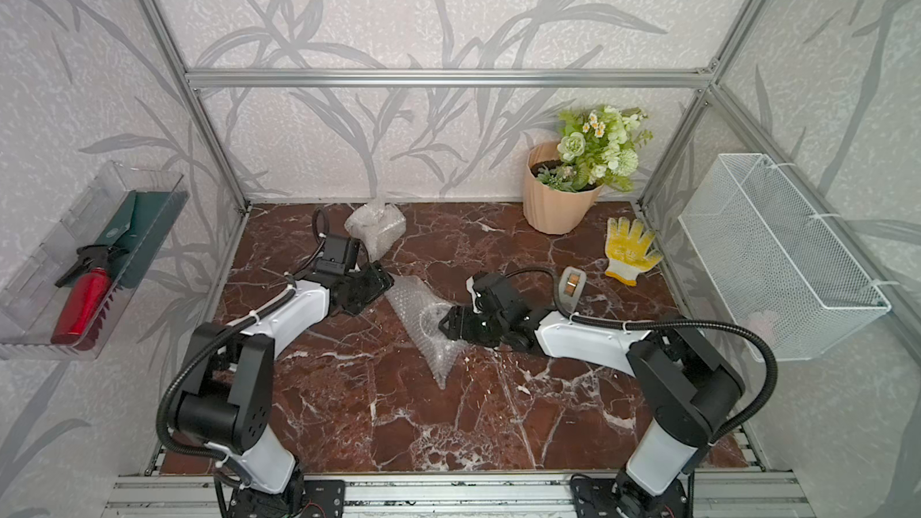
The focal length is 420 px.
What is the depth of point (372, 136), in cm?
110.9
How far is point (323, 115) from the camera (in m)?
1.05
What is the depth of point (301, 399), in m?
0.87
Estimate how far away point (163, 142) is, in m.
0.92
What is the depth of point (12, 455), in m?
0.59
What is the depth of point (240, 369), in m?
0.47
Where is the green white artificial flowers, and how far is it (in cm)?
(597, 147), 96.7 cm
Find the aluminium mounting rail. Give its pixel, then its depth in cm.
(514, 504), 76.2 cm
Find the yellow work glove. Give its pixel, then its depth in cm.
(626, 250), 111.0 cm
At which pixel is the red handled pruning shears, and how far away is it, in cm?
(87, 281), 62.6 cm
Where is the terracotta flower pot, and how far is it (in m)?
(541, 201), 1.052 m
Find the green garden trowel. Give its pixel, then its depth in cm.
(141, 221), 76.1 cm
